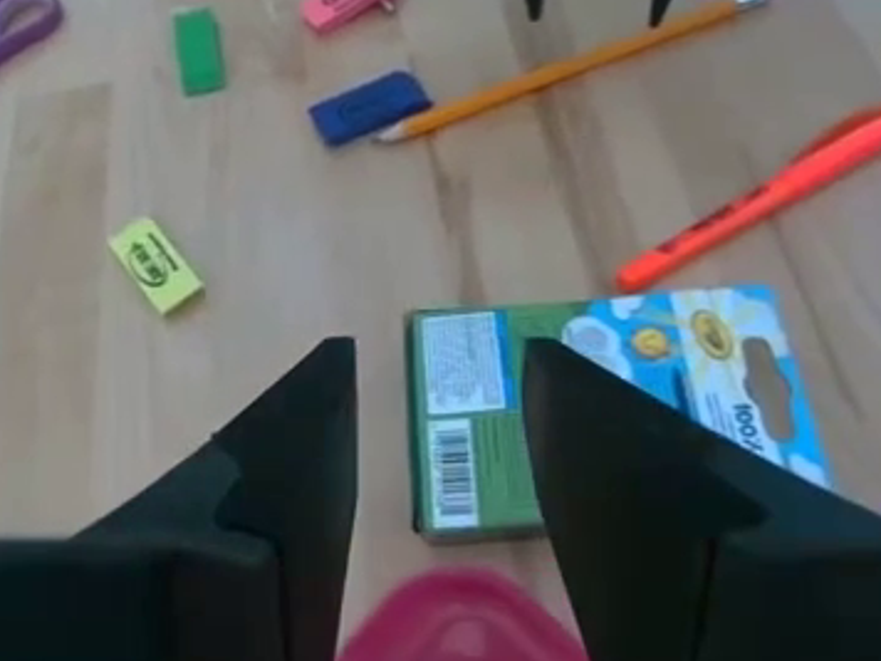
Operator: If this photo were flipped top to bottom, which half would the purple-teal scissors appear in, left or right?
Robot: Left.
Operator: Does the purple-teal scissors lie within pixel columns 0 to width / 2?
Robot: Yes.
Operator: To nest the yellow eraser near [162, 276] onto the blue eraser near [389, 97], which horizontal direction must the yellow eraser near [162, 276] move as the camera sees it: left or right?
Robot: Right.
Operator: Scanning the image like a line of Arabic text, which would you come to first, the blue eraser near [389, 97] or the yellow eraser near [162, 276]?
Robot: The blue eraser.
